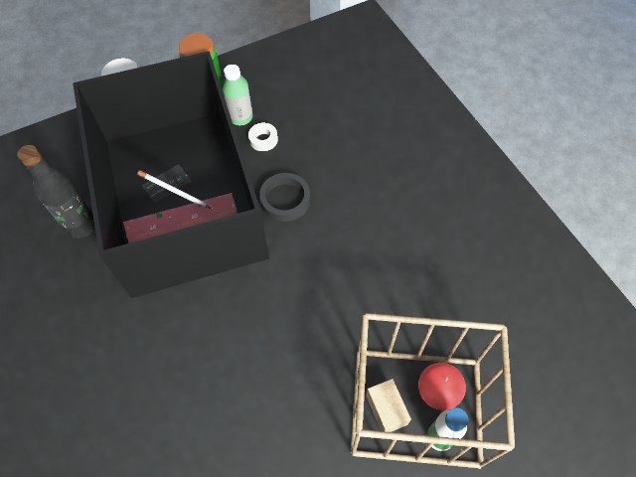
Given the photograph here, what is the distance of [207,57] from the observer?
1.111 meters

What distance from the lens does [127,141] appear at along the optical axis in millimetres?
1219

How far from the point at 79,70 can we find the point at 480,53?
5.836 ft

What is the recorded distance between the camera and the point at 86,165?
98.5 cm

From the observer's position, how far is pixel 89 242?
1.106m

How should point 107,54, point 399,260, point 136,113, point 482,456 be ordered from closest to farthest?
1. point 482,456
2. point 399,260
3. point 136,113
4. point 107,54

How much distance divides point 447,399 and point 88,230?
723 mm

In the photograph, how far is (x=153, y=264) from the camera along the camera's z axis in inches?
38.35

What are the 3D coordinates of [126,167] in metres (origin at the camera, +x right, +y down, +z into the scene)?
(-0.392, -0.146, 1.187)

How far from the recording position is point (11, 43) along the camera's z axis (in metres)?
2.646

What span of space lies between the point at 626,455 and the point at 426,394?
12.95 inches

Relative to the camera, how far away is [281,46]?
1.354m

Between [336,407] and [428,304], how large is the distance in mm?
248

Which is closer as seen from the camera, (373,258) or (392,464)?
(392,464)

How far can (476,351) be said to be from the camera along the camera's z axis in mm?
994

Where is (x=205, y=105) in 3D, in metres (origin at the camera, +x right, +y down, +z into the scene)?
(-0.238, -0.280, 1.222)

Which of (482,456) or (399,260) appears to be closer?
(482,456)

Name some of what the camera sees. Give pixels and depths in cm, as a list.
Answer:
- card [169, 177]: 117.3 cm
